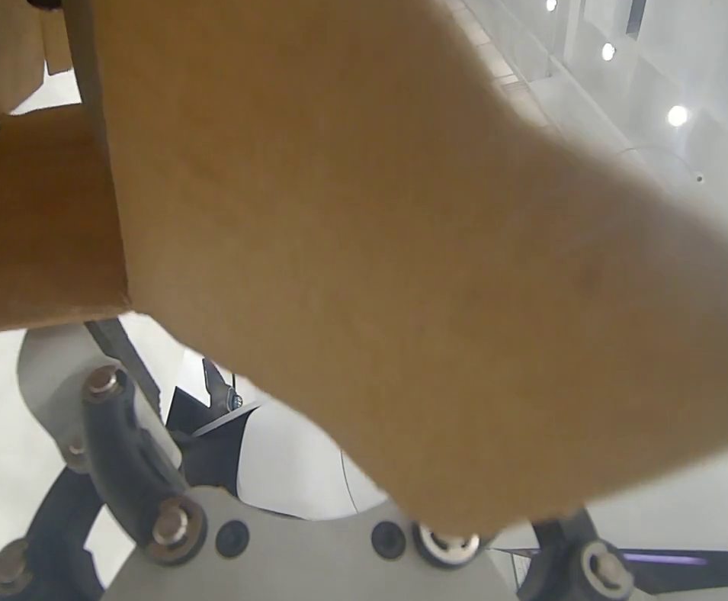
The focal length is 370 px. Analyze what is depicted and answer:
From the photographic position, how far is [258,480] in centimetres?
49.2

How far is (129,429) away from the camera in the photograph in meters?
0.070

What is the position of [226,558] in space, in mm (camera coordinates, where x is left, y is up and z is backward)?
(21, -39, -54)

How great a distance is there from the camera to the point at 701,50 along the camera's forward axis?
3.256 metres

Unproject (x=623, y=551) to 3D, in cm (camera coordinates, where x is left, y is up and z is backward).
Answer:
(-20.2, -19.4, -30.0)

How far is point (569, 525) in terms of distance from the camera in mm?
79

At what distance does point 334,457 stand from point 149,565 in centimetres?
43.6

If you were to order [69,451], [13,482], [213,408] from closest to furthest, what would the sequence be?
[69,451] → [13,482] → [213,408]

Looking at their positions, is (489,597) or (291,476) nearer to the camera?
(489,597)

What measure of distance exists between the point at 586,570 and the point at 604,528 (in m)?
0.309

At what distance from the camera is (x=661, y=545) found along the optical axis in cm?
28.4

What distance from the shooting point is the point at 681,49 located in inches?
134.77

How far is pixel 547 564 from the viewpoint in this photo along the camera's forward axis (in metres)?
0.076

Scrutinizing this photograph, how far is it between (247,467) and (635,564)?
1.450 ft

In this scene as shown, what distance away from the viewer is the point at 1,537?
0.196 metres

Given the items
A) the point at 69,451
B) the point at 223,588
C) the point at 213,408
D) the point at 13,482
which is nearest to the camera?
the point at 223,588

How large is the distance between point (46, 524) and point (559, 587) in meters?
0.100

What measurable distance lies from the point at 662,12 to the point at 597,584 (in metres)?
5.197

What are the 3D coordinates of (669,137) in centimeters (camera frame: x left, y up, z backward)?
(-315.1, 167.0, -389.2)

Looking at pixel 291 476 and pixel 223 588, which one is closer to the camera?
pixel 223 588

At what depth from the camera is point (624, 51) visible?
13.024 ft

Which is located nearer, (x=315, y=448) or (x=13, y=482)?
(x=13, y=482)
